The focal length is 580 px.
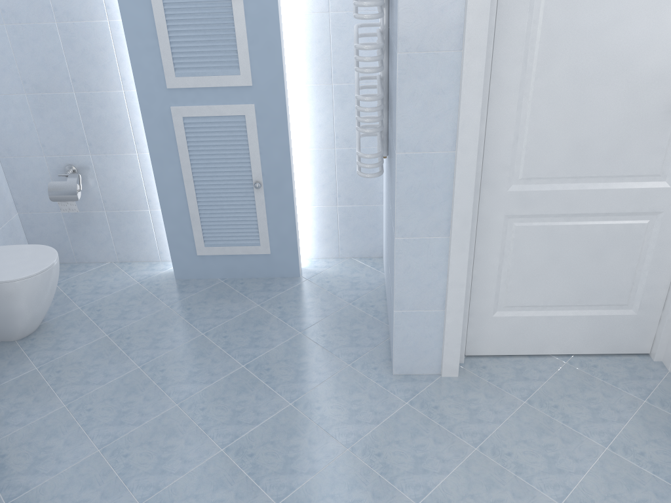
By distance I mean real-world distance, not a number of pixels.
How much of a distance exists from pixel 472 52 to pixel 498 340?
1266 mm

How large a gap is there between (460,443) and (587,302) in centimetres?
81

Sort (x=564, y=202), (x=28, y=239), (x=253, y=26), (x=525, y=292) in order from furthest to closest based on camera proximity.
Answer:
(x=28, y=239)
(x=253, y=26)
(x=525, y=292)
(x=564, y=202)

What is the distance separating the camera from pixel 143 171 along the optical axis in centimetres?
314

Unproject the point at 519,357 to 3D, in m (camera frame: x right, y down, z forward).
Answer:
(0.81, 0.47, 2.56)

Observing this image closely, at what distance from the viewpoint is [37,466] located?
214 cm

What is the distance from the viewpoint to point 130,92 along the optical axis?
9.62 ft

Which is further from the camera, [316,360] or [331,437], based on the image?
[316,360]

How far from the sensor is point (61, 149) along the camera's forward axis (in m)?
3.09

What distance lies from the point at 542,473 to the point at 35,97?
2.89 meters

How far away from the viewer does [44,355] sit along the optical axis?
2.70 metres

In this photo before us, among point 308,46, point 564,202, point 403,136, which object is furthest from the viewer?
point 308,46

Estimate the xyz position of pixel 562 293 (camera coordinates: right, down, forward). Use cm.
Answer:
(94, 17, 240)

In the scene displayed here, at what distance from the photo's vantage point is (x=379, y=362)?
2.57m

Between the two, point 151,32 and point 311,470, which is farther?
point 151,32

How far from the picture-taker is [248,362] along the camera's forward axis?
2604 mm

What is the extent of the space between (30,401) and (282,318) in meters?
1.15

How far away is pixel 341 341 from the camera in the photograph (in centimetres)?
271

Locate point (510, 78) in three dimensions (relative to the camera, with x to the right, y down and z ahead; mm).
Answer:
(596, -589, 1975)

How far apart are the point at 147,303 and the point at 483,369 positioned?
5.67 ft

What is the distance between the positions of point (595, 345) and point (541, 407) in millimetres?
441

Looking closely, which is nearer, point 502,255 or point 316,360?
point 502,255

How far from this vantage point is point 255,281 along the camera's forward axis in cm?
319
